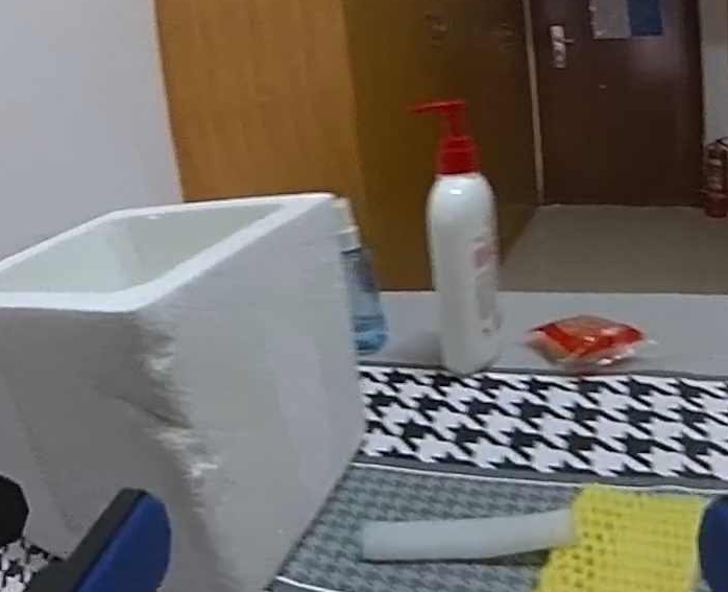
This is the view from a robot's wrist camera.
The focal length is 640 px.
The real-world distance between the spot at pixel [313, 545] and the spot at pixel [229, 75] is approximately 154 centimetres.
The spot at pixel [556, 222] is at a depth of 354 centimetres.
From the viewpoint of this photo, the spot at pixel [592, 25] is 342 centimetres away.
Checking the spot at pixel [45, 73] against the spot at pixel [484, 105], the farther from the camera turns out to be the spot at pixel [484, 105].
The estimated depth of the spot at pixel [313, 545] from the camera is 32 centimetres.
Of the spot at pixel [446, 480] and the spot at pixel [229, 75], the more distant from the viewpoint is the spot at pixel [229, 75].
The distance of the spot at pixel [556, 222] from the spot at pixel [446, 480] is about 339 centimetres.
A string stretched from the spot at pixel [45, 73] to the spot at pixel [592, 25] would measure 316 centimetres.
